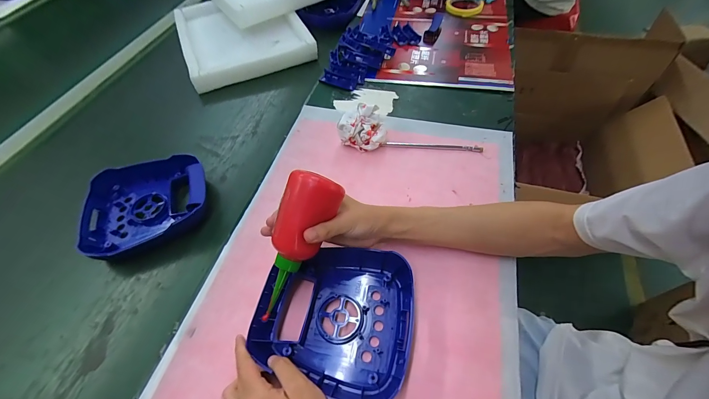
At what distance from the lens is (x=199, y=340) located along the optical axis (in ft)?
1.241

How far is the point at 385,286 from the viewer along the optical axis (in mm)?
400

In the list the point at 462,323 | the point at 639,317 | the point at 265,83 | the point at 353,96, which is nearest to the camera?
the point at 462,323

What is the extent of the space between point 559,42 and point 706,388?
112.1 centimetres

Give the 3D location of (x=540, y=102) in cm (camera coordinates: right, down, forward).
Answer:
(68.6, -35.9, 113.6)

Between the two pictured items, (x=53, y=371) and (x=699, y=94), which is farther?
(x=699, y=94)

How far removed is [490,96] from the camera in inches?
24.48

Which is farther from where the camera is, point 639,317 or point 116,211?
point 639,317

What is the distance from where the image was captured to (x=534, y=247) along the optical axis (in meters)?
0.388

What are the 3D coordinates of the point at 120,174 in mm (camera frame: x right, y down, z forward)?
(-401, -43, 527)

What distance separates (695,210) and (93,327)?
2.184 ft

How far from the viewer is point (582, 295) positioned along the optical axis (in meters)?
1.155

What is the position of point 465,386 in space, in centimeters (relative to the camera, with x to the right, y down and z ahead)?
(12.1, 20.4, 33.4)

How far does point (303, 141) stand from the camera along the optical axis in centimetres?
57.3

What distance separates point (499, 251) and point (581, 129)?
114.1cm

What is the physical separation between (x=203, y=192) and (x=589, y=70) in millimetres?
1245

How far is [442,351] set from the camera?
356 millimetres

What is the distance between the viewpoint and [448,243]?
40.3cm

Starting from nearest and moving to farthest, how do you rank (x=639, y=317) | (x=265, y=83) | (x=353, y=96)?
1. (x=353, y=96)
2. (x=265, y=83)
3. (x=639, y=317)

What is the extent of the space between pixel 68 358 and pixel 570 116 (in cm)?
152.6

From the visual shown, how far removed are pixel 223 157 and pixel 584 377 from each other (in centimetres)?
66.0

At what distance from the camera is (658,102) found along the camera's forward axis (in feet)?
3.448

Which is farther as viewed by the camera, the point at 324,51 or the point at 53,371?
the point at 324,51
